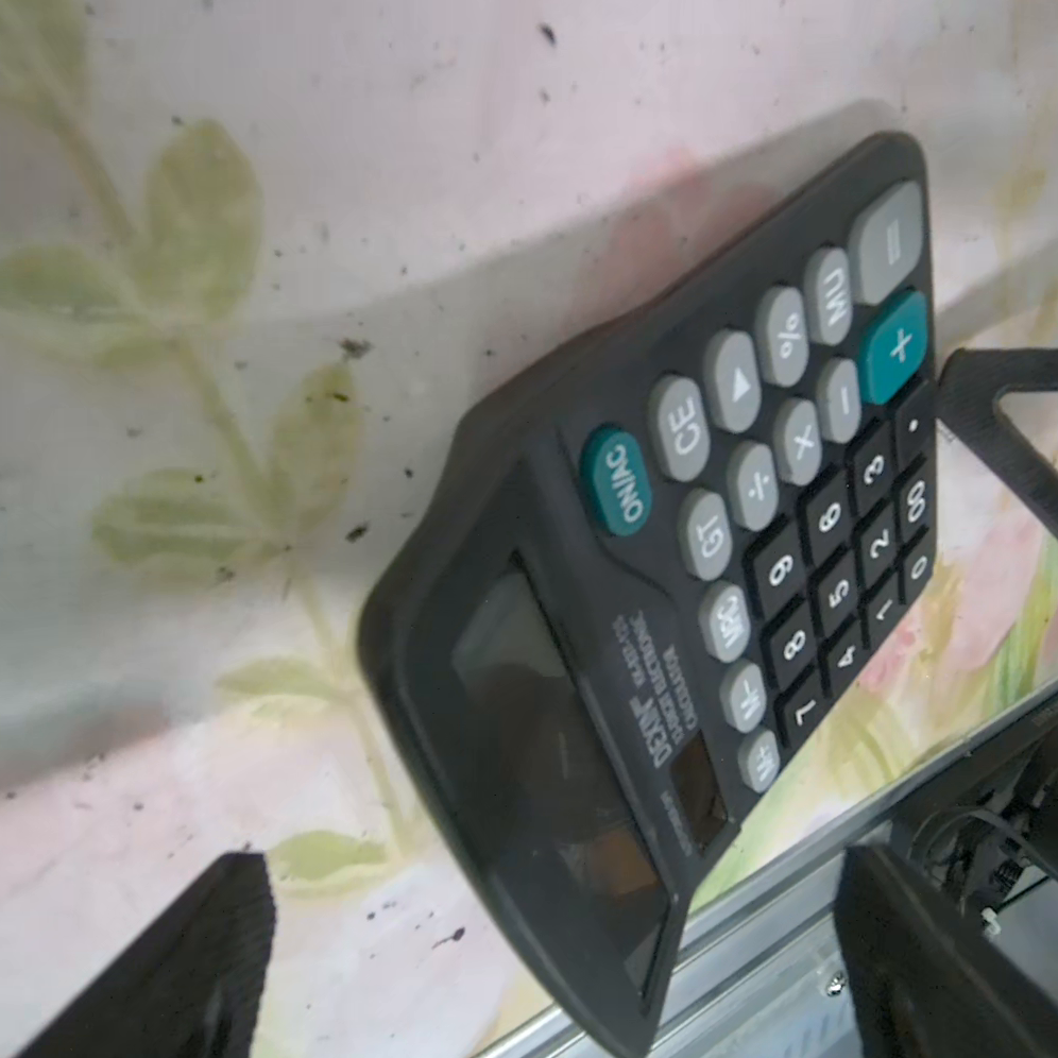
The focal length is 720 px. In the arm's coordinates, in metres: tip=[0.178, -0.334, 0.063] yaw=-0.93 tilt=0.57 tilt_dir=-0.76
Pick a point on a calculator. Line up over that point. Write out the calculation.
Calculator: at (657, 574)
Going straight down, the gripper lands at: (504, 814)
Offset right in the picture ≈ 0.035 m
Offset up in the picture ≈ 0.024 m
Picture right, in the arm's axes = (cos(yaw), sin(yaw)) = (cos(-0.93), sin(-0.93)) = (0.598, -0.802)
Picture up, in the arm's axes = (-sin(yaw), cos(yaw)) = (0.802, 0.598)
Move = offset right × picture right + offset up × picture up = 0.035 × (0.598, -0.802) + 0.024 × (0.802, 0.598) = (0.040, -0.014) m
New position = tip + move = (0.178, -0.334) + (0.040, -0.014) = (0.218, -0.348) m
Distance to move = √(0.040² + (-0.014)²) = 0.042 m
Lined up before the move (within 0.02 m)? 0.042 ≥ 0.02, so no
